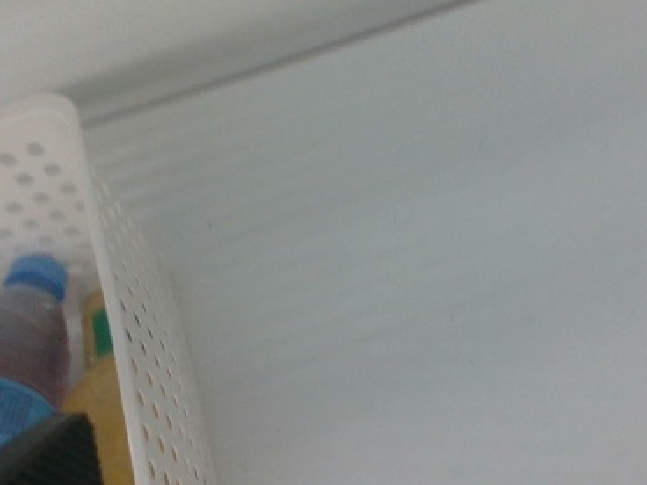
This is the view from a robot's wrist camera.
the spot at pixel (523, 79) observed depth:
52.7 cm.
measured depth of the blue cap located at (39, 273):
46.5 cm.
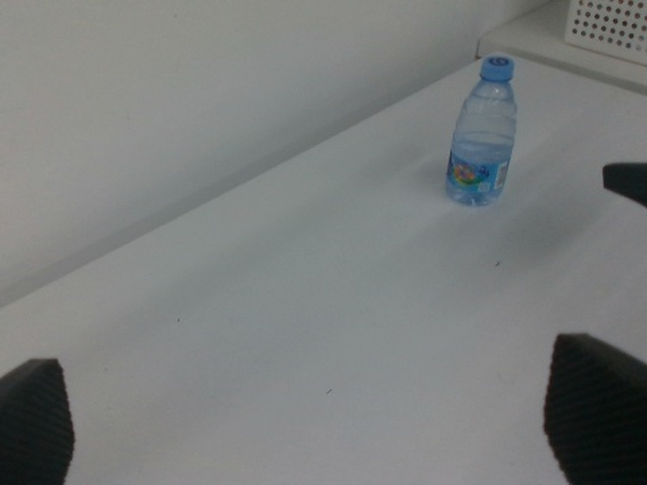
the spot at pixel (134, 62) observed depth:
62.0 cm.
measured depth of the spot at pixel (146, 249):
64.3 cm.
